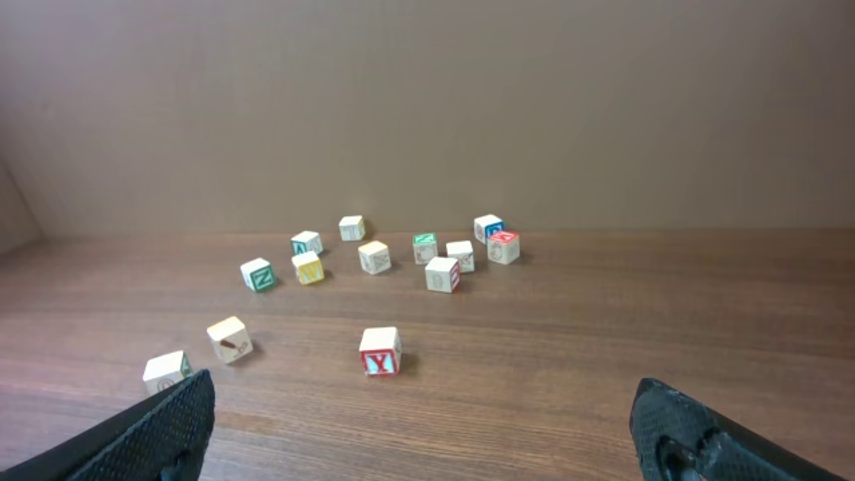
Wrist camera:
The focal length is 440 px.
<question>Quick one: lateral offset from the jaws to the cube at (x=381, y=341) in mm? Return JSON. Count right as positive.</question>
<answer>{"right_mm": -39}</answer>
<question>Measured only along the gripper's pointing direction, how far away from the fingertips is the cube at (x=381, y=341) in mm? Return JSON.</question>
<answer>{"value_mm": 238}</answer>
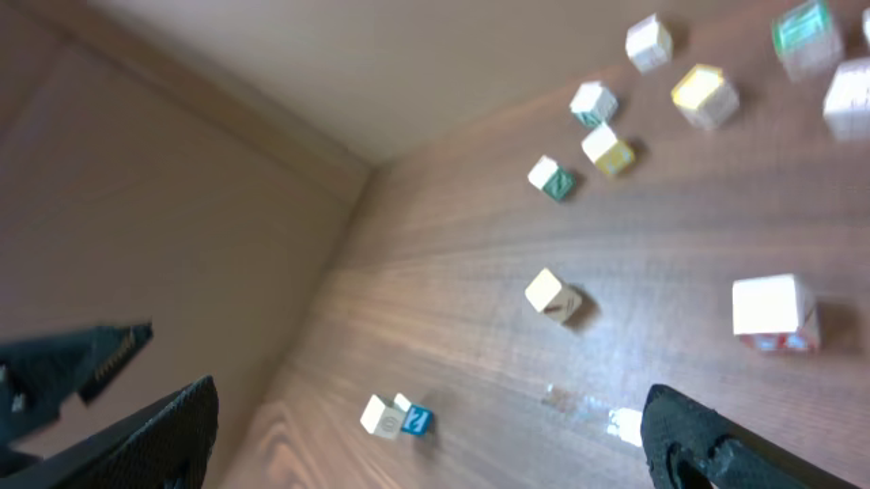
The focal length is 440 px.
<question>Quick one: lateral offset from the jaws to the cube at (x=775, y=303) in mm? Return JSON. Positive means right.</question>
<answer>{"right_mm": 186}</answer>
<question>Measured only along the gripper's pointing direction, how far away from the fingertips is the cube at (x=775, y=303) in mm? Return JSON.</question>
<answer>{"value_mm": 131}</answer>
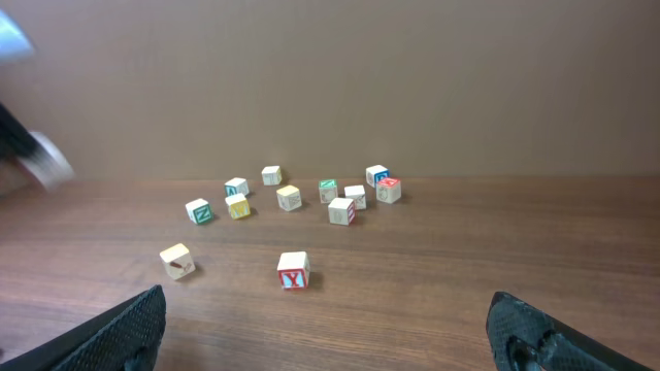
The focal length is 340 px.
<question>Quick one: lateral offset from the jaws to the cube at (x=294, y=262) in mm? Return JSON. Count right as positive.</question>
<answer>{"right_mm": -39}</answer>
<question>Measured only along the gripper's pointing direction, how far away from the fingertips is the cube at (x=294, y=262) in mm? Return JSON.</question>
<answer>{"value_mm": 239}</answer>
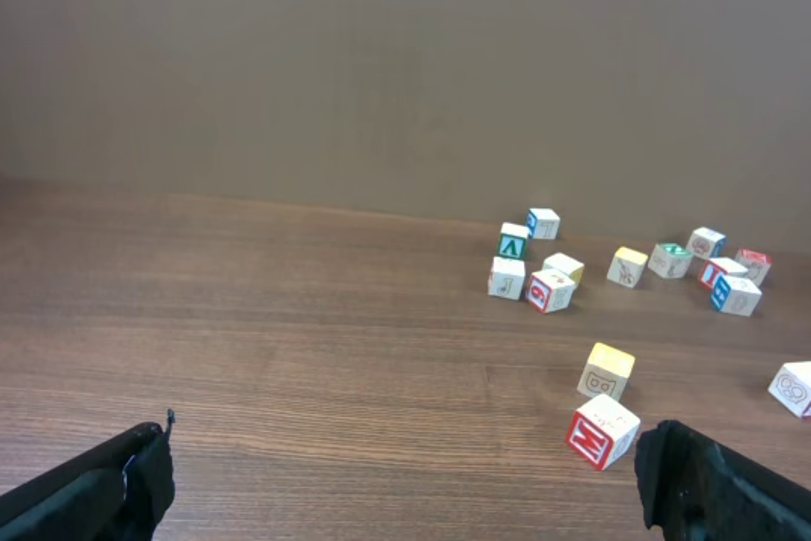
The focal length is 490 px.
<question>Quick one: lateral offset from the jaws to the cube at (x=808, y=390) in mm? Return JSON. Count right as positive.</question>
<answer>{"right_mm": 298}</answer>
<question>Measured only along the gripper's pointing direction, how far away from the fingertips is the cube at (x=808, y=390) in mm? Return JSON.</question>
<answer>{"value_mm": 220}</answer>
